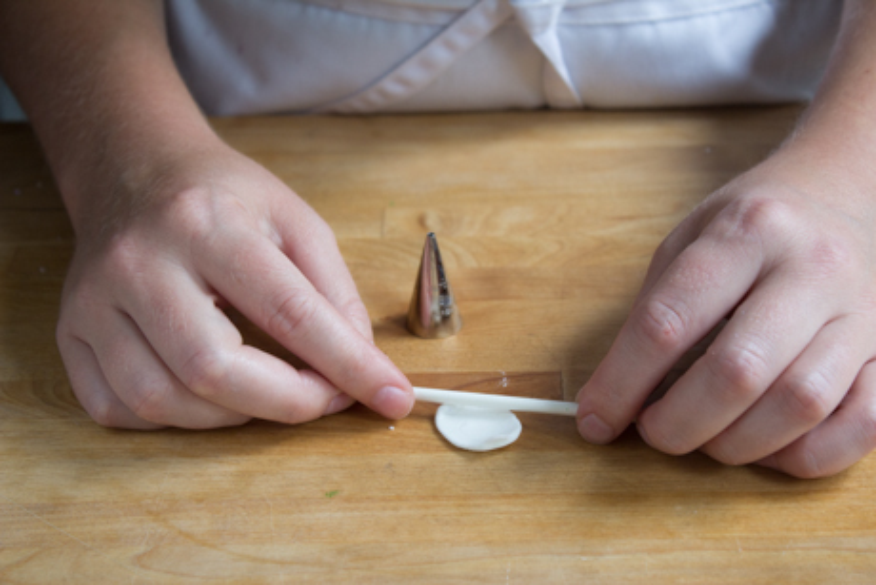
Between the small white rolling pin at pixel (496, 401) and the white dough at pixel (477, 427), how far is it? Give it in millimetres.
11
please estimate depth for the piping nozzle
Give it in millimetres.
363
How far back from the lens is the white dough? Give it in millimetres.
341
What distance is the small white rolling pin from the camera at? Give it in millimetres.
346
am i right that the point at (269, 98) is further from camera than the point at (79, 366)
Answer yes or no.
Yes.
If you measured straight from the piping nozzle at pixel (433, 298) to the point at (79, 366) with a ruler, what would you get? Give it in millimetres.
111
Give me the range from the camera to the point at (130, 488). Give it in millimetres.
329
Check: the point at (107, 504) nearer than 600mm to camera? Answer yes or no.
Yes.
